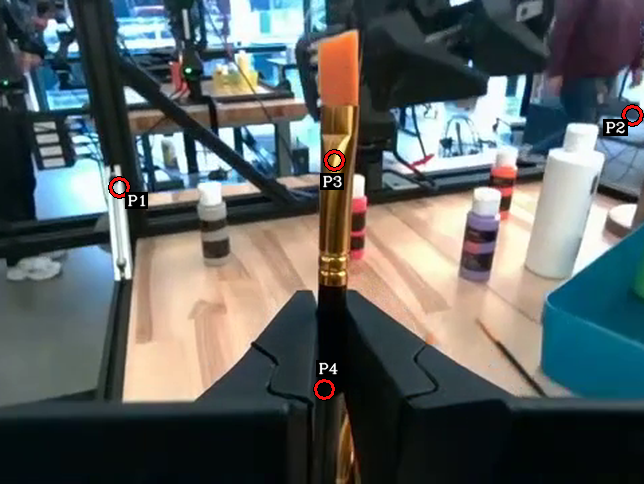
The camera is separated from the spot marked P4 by 90 mm.
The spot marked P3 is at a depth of 82 mm.
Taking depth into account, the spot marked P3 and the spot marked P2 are 3775 mm apart.
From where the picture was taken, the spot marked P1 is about 533 mm away.
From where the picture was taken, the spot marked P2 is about 3091 mm away.
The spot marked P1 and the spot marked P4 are 521 mm apart.
